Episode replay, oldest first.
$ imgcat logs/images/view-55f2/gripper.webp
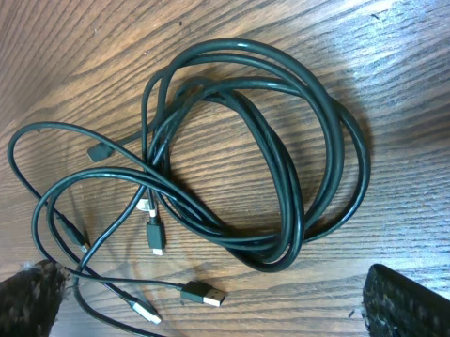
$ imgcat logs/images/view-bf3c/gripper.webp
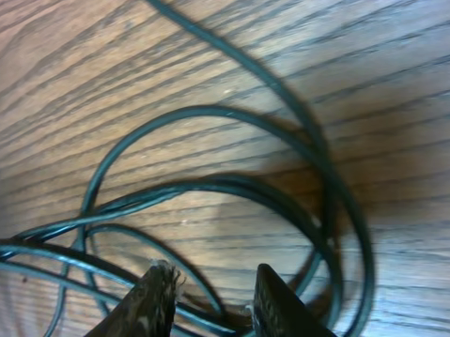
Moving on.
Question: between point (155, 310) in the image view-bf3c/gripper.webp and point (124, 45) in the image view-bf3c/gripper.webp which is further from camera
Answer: point (124, 45) in the image view-bf3c/gripper.webp

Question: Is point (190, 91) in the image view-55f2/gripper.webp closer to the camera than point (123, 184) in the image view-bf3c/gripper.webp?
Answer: nope

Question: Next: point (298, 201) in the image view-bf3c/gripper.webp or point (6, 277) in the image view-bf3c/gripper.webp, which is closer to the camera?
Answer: point (298, 201) in the image view-bf3c/gripper.webp

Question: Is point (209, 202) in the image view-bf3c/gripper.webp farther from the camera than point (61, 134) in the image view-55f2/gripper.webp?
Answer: nope

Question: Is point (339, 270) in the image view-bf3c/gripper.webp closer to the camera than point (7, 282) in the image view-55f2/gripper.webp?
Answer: nope

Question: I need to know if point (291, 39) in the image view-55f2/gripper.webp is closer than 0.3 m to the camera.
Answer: yep

